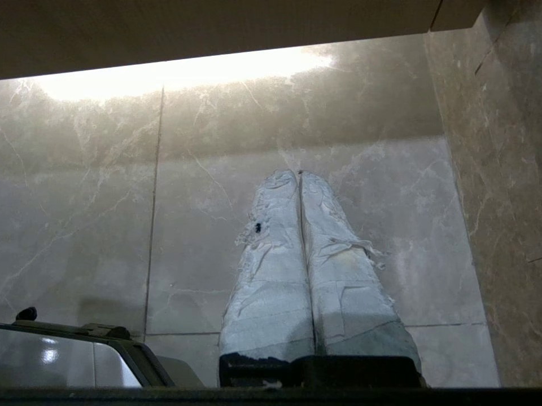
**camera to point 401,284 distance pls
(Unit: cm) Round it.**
58 centimetres.

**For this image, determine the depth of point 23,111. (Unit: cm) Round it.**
76 centimetres.

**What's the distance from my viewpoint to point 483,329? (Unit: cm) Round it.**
54 centimetres.

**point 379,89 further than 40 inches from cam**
No.

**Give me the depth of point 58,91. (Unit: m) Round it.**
0.77 metres.

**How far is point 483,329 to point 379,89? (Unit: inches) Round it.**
18 inches.

